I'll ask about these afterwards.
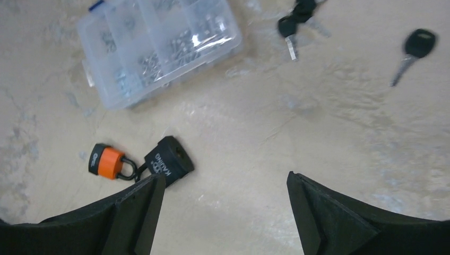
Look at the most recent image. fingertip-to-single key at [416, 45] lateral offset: Right by 20 cm
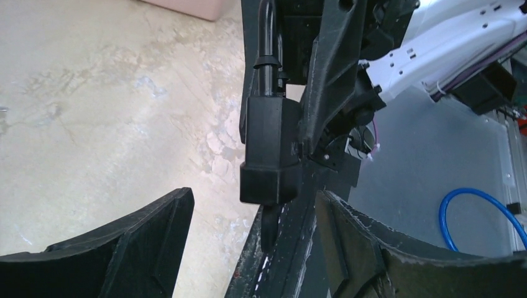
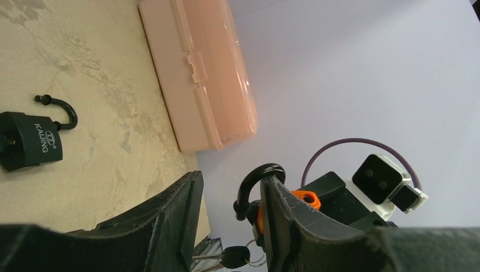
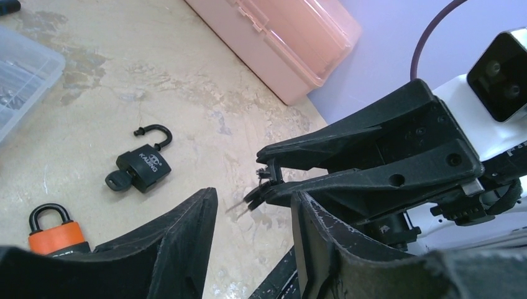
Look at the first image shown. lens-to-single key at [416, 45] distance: 24 cm
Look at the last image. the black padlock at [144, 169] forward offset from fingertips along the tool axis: 14 cm
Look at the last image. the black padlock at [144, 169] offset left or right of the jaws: Left by 15 cm
